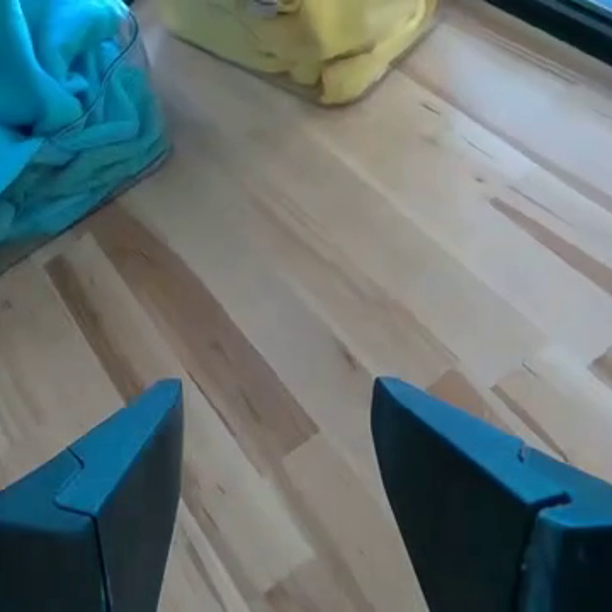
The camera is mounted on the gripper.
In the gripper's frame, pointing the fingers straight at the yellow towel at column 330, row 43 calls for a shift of 5.6 cm to the right and 9.4 cm up.
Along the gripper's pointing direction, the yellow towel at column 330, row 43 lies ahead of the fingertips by 32.8 cm.
